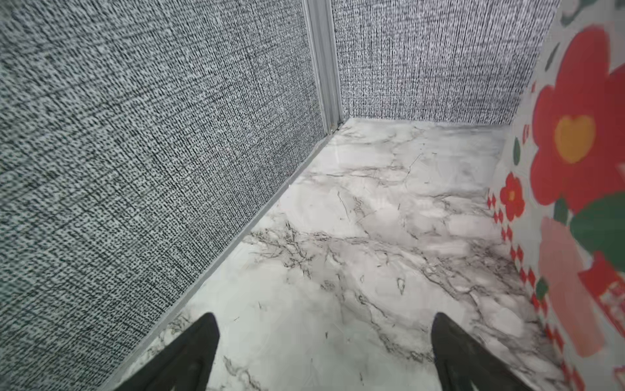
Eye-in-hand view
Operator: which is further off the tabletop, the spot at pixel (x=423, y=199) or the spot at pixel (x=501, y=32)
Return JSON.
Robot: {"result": "spot at pixel (x=501, y=32)"}
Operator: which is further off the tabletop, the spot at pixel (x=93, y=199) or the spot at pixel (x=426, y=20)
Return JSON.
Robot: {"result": "spot at pixel (x=426, y=20)"}
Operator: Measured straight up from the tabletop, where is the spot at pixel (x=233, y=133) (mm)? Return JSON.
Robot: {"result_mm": 88}
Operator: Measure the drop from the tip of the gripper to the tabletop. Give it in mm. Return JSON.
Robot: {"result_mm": 115}
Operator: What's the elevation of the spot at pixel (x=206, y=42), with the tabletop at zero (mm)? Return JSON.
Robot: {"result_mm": 198}
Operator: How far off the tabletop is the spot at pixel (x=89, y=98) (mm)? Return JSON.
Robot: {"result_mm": 186}
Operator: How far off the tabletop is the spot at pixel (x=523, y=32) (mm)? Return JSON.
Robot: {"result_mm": 116}
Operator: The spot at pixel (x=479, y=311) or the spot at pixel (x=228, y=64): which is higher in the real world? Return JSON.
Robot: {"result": "spot at pixel (x=228, y=64)"}
